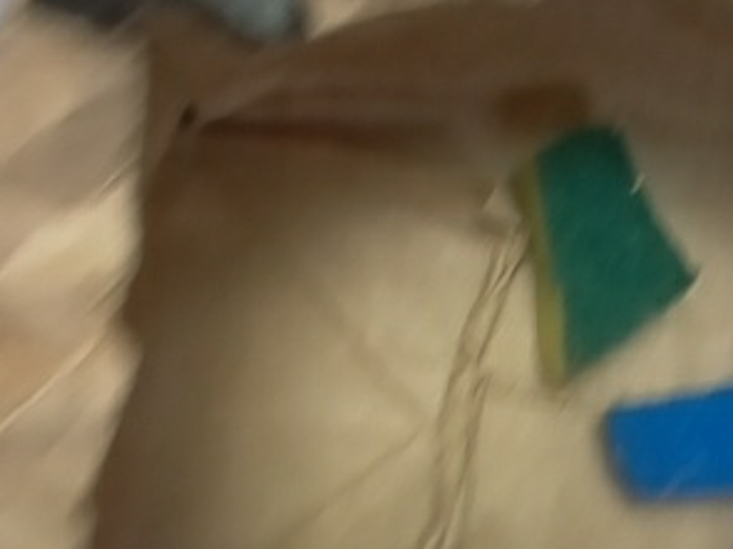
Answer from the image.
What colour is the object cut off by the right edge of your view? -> Bright blue
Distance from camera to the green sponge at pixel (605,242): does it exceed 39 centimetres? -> No.
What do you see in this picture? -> A blurry view of creased brown paper, perhaps the inside of a paper bag, with a sponge that has a scouring side and a solid-coloured object at the right edge.
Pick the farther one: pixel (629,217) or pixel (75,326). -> Pixel (629,217).
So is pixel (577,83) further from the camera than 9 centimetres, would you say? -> Yes.
